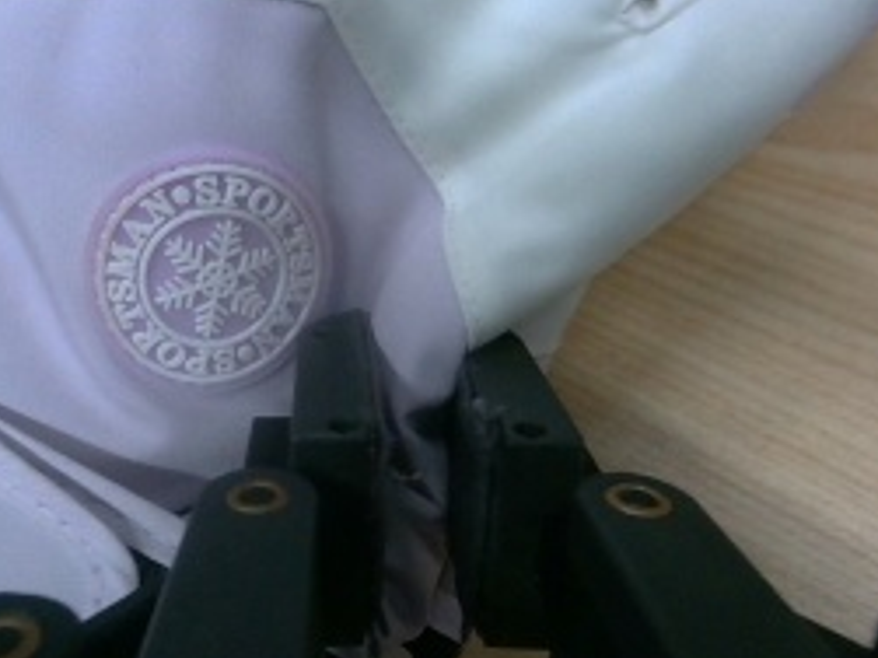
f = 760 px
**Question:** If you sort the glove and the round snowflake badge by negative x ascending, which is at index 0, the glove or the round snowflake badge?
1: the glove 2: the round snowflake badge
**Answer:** 2

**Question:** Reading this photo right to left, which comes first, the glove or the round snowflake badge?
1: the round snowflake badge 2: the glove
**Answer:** 1

